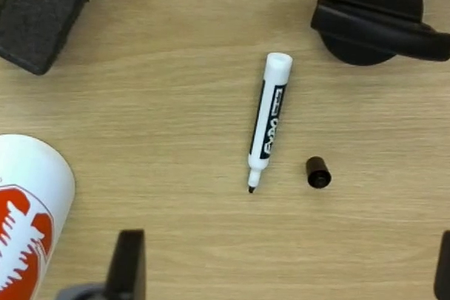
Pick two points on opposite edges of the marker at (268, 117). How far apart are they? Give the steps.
Real size ≈ 11.1 cm
Opposite edges: (255, 188), (280, 53)
Size in pixels = √((280 − 255)² + (188 − 53)²) = 137 px
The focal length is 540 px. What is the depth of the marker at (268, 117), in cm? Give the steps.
Depth = focal length × real size ÷ size in pixels = 540 × 11.1 ÷ 137 = 43.8 cm
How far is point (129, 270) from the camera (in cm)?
13.2
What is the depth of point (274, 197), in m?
0.46
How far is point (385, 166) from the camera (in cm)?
44.2
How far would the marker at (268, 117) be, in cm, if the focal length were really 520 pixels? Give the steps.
Depth = focal length × real size ÷ size in pixels = 520 × 11.1 ÷ 137 = 42.1 cm
